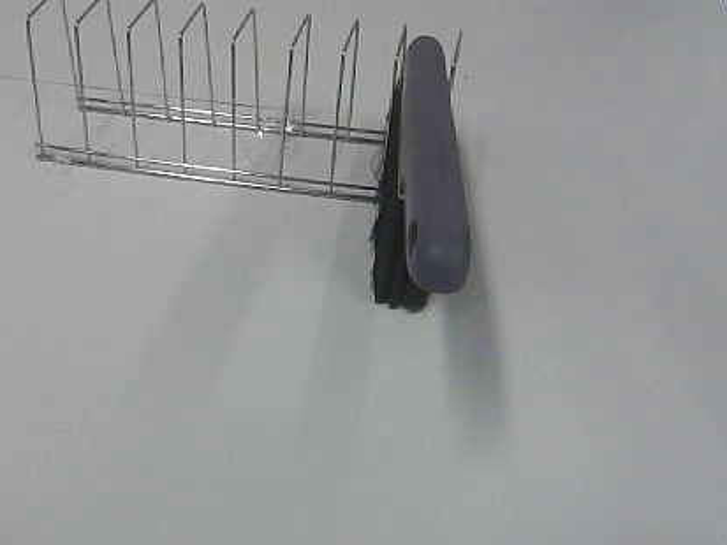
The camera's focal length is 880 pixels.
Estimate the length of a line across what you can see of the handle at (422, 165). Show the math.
Physical size ≈ 2.9 cm
Edges: (400, 167), (457, 162)
Apparent size = √((457 - 400)² + (167 - 162)²) = 57 px
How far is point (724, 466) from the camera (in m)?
0.476
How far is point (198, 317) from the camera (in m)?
0.542
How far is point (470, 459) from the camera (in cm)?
47.1
